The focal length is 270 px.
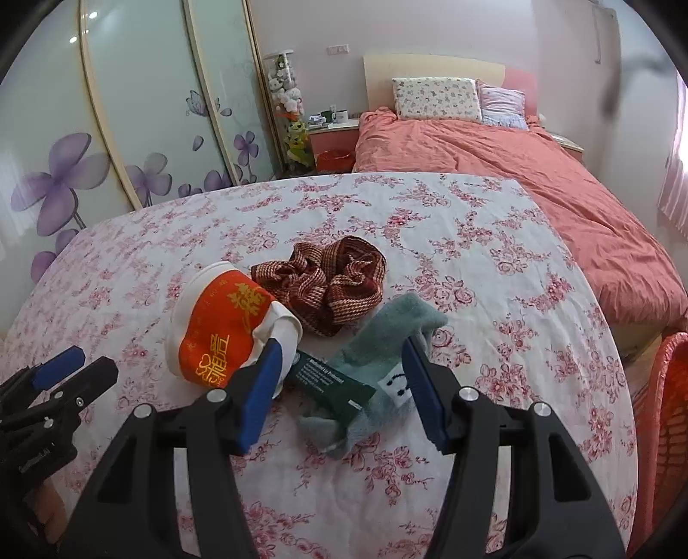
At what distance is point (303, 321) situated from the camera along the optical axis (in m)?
0.17

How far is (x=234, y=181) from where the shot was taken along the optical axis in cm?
163.0

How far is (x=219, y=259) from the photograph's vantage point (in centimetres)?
26.5

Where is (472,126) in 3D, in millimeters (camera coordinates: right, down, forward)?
(908, -1083, 1452)

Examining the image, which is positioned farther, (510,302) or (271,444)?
(510,302)

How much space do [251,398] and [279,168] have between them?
2.55 m

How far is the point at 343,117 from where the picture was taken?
6.038ft

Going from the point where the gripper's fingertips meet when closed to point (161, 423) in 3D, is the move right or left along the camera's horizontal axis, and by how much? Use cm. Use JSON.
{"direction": "left", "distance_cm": 6.0}

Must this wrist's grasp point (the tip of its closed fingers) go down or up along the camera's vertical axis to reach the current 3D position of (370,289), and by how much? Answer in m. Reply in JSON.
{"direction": "up", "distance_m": 0.031}

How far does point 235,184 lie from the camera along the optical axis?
1.65m

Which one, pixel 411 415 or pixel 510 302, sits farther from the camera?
pixel 510 302

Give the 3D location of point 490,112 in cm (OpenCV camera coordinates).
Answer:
(113.4, -129.0, 148.4)

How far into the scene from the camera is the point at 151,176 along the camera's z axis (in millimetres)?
941

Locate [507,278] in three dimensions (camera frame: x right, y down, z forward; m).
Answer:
(0.140, -0.002, 0.194)

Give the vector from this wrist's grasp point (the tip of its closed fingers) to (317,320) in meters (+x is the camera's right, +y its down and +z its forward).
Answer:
(-0.017, -0.011, 0.041)

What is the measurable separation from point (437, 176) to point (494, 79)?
83.54 inches

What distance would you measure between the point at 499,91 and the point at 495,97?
9.3 centimetres

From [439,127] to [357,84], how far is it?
88.8 centimetres

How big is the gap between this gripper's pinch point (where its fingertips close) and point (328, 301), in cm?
4.6

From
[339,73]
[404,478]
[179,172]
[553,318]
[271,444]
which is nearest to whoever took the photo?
[404,478]

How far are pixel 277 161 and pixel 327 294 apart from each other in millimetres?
2455

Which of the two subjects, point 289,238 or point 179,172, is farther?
point 179,172

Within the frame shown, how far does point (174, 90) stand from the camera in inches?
36.86

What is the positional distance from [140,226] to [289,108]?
193.2 cm

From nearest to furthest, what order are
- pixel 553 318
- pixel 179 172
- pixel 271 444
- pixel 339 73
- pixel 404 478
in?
pixel 404 478, pixel 271 444, pixel 553 318, pixel 179 172, pixel 339 73

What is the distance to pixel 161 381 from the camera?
0.16 m

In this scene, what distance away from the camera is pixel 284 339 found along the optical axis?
0.447 ft
